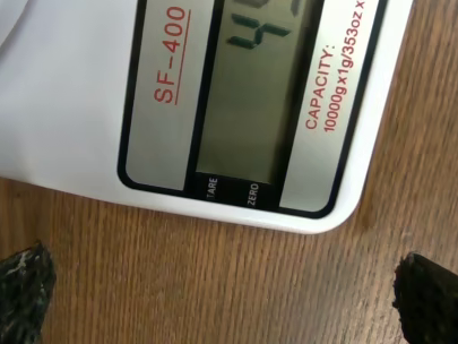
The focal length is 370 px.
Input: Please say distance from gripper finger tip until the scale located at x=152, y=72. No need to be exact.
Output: Approximately 54 millimetres.
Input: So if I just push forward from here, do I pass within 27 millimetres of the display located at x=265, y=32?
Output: no
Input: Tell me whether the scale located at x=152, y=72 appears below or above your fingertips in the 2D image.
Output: Above.
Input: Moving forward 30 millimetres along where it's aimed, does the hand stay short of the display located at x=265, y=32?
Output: no
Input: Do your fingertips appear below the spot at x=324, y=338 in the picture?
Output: No.
